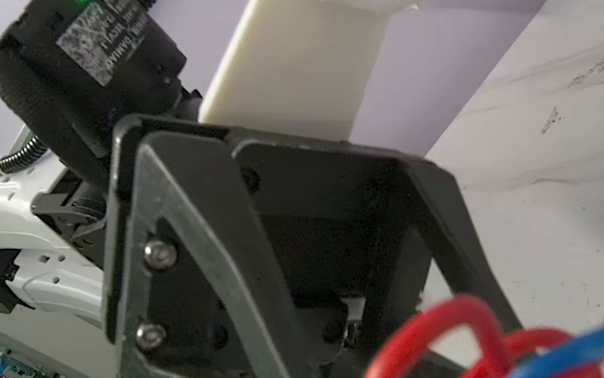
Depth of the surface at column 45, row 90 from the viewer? 20.2 cm.
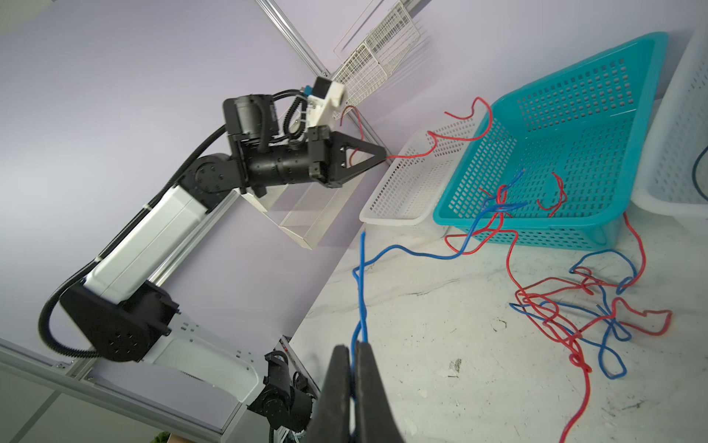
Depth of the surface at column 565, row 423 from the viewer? 27.1 cm.
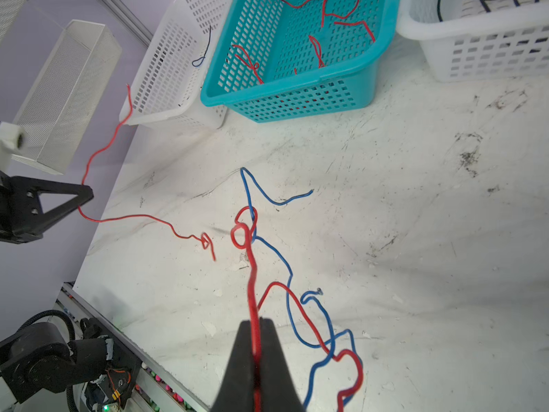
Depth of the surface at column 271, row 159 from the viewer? 37.6 cm.
